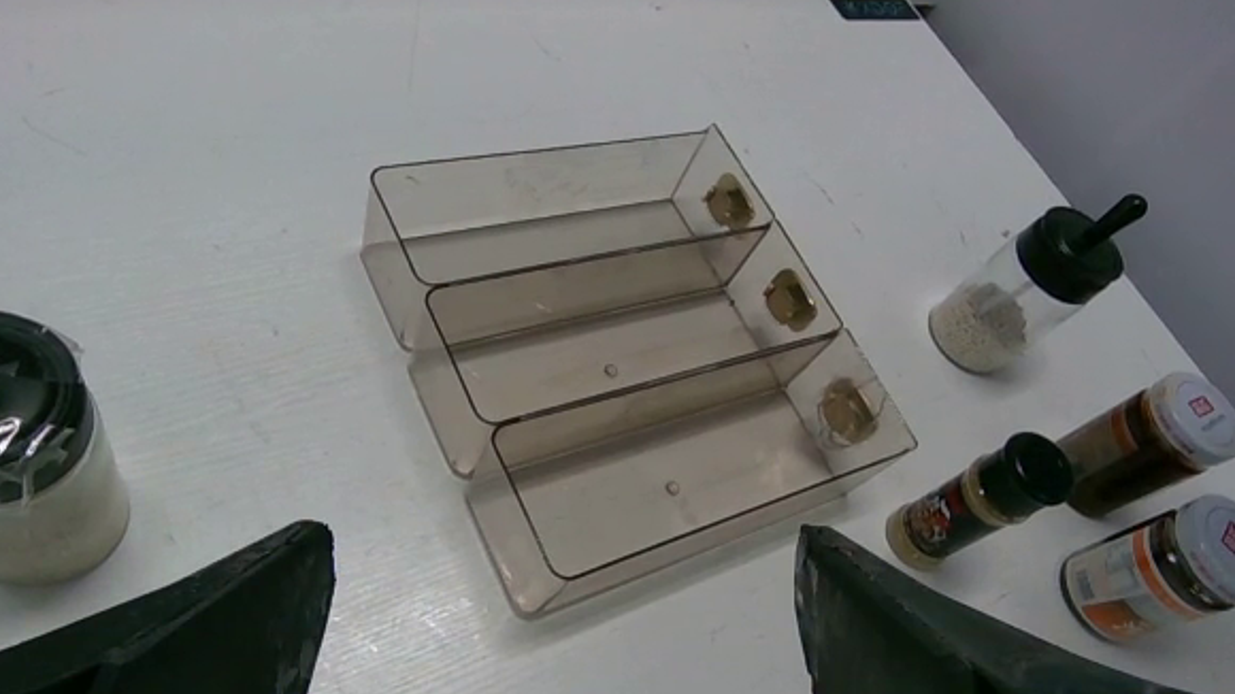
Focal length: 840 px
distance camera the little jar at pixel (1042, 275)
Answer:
~52.2 centimetres.
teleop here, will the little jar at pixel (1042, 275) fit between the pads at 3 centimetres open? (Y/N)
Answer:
N.
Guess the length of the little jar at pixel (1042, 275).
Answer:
~11.1 centimetres.
